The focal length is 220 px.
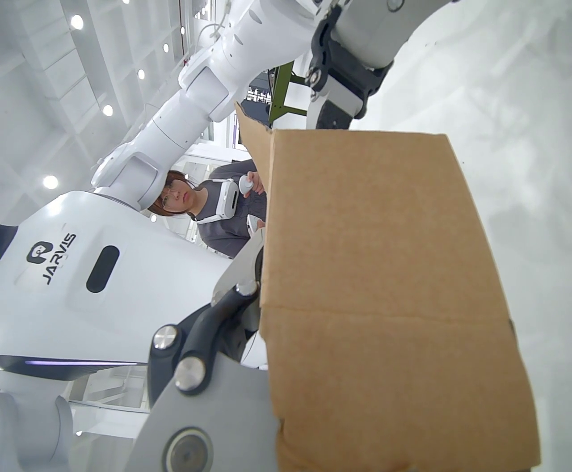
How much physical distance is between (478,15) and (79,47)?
5.691 metres

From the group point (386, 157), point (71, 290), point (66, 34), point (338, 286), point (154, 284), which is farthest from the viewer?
point (66, 34)

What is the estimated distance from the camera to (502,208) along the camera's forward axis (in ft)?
0.639

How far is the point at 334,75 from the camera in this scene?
0.109m

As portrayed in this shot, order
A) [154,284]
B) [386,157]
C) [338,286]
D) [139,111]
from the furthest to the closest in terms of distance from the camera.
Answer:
[139,111]
[154,284]
[386,157]
[338,286]

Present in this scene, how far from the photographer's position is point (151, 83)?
4.940m

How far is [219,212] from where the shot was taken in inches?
32.92

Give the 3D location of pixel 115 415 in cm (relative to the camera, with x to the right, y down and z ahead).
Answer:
(-321.7, 372.0, 362.0)

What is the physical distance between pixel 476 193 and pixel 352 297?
26.0cm

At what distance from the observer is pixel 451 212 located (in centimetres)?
7.3

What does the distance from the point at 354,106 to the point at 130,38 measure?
6.169m

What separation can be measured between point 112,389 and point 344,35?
6.243 metres

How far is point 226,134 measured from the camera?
18.872ft

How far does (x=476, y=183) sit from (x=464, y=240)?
0.745ft

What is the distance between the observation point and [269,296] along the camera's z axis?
6.1 cm

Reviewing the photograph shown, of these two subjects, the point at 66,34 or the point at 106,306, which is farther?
the point at 66,34

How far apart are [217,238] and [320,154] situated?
860mm

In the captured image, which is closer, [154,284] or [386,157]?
[386,157]

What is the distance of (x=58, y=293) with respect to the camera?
0.804 ft

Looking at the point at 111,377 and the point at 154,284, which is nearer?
the point at 154,284

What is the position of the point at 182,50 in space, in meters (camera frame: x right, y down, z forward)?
(-2.720, -4.707, 5.499)

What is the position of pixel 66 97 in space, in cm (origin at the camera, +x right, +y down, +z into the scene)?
(-371.4, -216.5, 330.9)

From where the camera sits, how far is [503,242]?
0.624 ft
